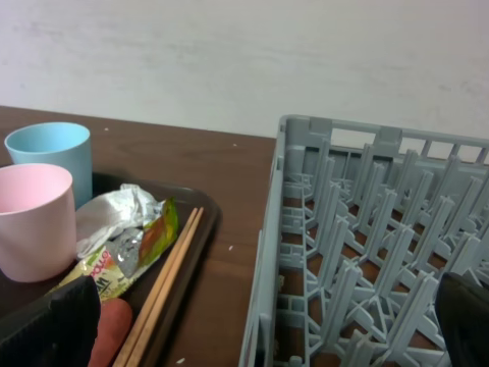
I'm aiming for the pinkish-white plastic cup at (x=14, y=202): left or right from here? left
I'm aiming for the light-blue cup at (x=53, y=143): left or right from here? left
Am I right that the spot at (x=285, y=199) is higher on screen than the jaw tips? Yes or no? yes
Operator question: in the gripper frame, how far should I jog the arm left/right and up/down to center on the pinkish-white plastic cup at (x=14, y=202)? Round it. left: 23 cm and down: 7 cm
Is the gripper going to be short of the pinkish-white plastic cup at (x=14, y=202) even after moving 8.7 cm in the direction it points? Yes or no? yes
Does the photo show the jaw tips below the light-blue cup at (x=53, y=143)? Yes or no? yes
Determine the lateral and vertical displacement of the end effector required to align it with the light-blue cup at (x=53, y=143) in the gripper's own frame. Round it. left: 24 cm and down: 4 cm
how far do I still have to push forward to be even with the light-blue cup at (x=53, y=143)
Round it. 27 cm
